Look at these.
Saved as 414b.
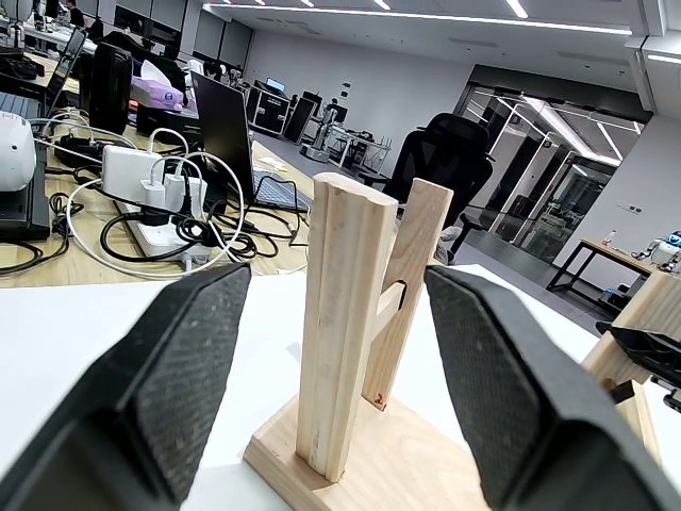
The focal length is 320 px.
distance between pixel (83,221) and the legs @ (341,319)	47.0 centimetres
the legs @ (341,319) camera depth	16.2 centimetres
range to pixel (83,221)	45.4 centimetres
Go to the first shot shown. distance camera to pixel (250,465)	24.6 centimetres
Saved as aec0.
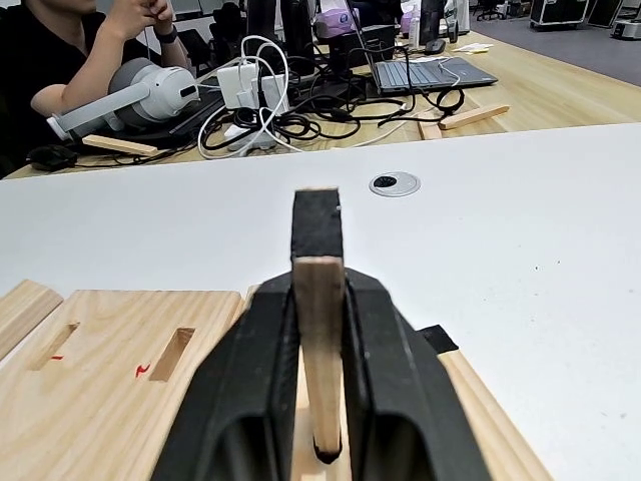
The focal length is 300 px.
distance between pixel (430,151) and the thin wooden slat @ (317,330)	39.1 centimetres
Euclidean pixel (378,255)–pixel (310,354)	18.6 centimetres
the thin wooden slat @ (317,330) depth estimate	8.4 centimetres
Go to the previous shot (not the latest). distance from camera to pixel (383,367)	26.6 centimetres
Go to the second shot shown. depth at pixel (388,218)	30.5 centimetres
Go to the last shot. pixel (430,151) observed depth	40.8 centimetres
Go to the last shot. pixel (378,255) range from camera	26.6 centimetres
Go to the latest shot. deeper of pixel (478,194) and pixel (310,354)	pixel (478,194)
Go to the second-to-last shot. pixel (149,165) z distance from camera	47.5 centimetres
